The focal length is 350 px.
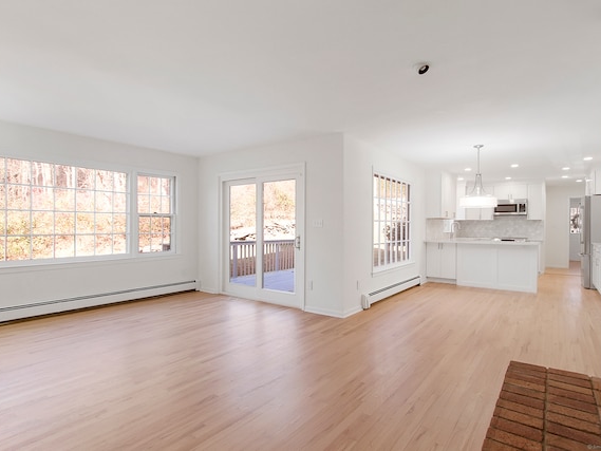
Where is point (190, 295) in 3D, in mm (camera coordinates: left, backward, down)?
(1921, -6113, 1220)

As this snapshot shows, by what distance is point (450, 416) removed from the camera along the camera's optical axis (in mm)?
2212

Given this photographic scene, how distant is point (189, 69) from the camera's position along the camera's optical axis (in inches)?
112

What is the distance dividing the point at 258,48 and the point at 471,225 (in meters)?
9.01

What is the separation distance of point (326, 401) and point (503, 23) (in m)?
2.70

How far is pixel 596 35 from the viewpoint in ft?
7.31

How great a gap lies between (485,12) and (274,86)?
5.70 feet

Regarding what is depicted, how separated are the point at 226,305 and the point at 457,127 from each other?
4051 millimetres

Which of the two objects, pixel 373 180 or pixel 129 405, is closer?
pixel 129 405

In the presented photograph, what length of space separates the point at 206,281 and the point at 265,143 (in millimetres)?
2814

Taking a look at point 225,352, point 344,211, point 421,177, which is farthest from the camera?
point 421,177

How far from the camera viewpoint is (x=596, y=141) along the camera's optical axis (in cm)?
480

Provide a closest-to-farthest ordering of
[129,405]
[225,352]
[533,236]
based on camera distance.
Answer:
[129,405], [225,352], [533,236]

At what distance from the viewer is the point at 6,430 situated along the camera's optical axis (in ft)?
6.89

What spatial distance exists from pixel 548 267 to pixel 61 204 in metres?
11.5

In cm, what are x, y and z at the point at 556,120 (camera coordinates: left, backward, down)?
(-295, -397, -121)

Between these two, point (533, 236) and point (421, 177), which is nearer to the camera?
point (421, 177)

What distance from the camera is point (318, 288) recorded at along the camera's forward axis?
16.0 ft

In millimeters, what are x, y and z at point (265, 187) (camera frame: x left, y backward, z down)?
(559, -5594, -611)

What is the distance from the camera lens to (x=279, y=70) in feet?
9.28

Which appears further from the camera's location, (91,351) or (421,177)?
(421,177)

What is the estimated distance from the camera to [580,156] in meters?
5.92

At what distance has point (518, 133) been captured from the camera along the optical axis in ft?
14.9
